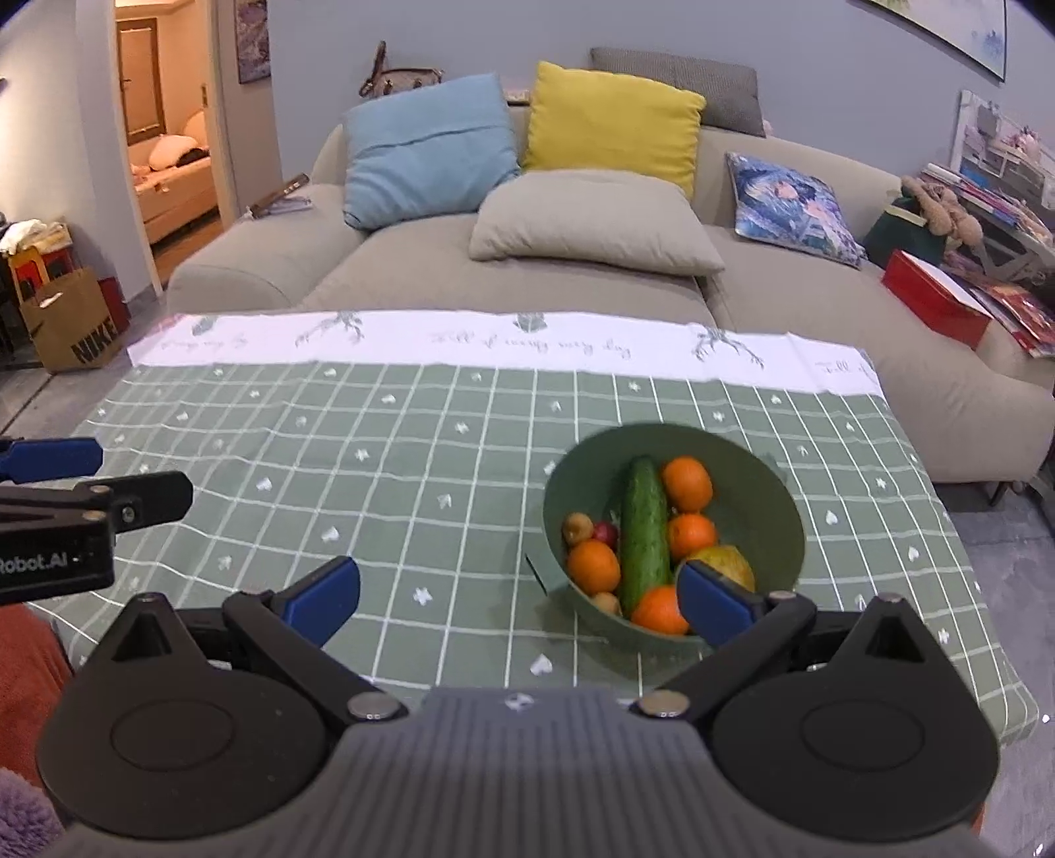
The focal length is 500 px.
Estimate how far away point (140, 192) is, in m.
2.145
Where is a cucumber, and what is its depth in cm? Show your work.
Location: (643, 540)
Edge pixels: (620, 536), (666, 538)
Span in pixels = sqrt((666 - 620)^2 + (538 - 536)^2) = 46 px
Physical span: about 3.5 cm
Distance = focal length * physical span / span in pixels = 500 * 3.5 / 46 = 38.0 cm
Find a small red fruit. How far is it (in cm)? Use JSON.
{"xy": [606, 531], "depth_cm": 38.3}
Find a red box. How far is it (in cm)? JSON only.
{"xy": [921, 293], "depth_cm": 77.0}
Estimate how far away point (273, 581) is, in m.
0.364
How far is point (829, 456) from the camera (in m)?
0.480
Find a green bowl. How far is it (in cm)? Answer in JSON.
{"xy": [752, 511], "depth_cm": 37.0}
